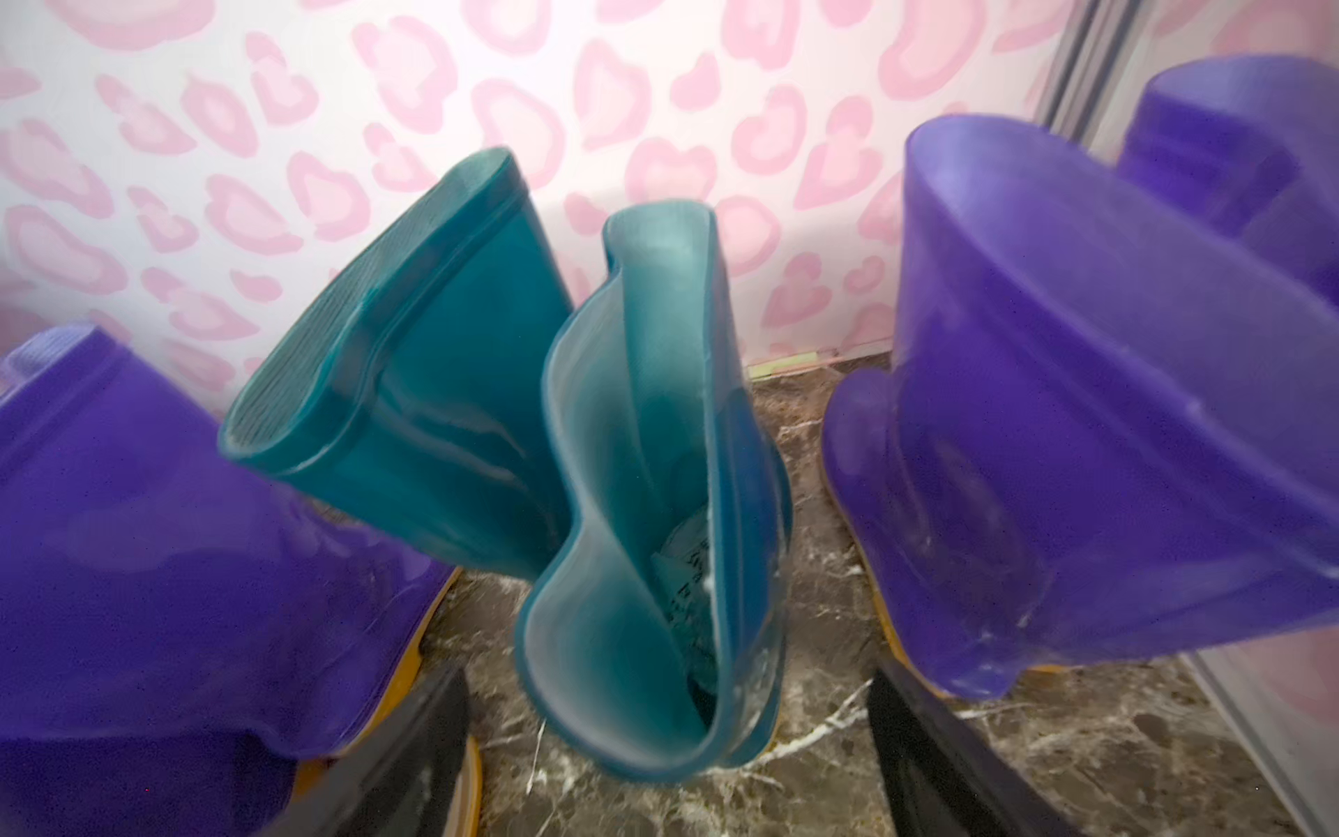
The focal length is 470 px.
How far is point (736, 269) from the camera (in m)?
0.44
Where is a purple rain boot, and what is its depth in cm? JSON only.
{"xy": [197, 608], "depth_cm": 23.0}
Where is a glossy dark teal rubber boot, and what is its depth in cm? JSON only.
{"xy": [388, 408], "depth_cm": 17.0}
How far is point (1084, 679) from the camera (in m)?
0.29
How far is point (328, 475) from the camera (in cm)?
15.4
